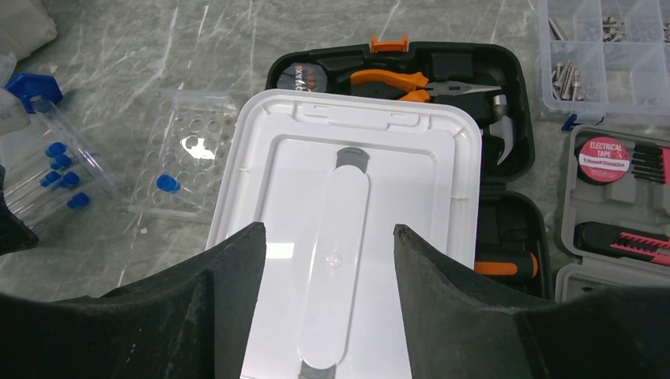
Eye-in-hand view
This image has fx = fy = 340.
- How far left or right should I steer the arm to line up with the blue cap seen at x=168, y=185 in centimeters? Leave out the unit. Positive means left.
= 13.2
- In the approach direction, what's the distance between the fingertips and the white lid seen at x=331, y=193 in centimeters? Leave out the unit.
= 11.1
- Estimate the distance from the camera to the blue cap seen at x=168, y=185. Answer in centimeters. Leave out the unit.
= 27.2
